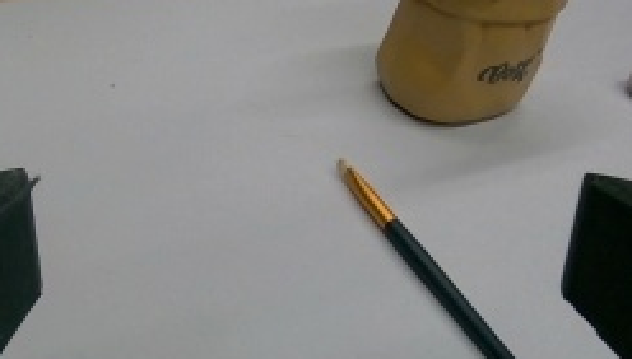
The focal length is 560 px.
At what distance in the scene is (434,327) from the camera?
0.203m

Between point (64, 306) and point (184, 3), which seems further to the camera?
point (184, 3)

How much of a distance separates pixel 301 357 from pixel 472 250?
89 mm

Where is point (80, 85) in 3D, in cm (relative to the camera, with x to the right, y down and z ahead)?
(-13.0, -5.2, 28.9)

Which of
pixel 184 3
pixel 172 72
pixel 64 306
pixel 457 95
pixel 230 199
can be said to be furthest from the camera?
pixel 184 3

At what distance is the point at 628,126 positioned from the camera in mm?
323

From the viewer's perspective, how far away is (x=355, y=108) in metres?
0.305

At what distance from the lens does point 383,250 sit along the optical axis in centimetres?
22.8

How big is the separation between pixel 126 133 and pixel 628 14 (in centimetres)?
39.5

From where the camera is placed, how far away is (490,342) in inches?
7.79

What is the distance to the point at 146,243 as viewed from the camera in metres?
0.211

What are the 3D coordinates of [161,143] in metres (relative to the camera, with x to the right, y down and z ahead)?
(-0.075, -0.017, 0.260)

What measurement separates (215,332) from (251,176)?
0.083 m

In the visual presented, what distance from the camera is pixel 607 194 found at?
89mm

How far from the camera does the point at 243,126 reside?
280 millimetres

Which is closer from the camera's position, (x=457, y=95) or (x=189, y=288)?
(x=189, y=288)

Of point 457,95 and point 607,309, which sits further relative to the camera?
point 457,95

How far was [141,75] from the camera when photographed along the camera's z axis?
0.999ft

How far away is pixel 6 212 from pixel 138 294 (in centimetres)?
12.6

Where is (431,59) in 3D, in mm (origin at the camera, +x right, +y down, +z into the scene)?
(56, -60, 282)

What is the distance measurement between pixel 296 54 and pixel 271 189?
13.0 centimetres

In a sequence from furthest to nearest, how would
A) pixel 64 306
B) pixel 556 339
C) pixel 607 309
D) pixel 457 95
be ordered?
pixel 457 95 → pixel 556 339 → pixel 64 306 → pixel 607 309

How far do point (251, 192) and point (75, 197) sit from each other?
7.5cm
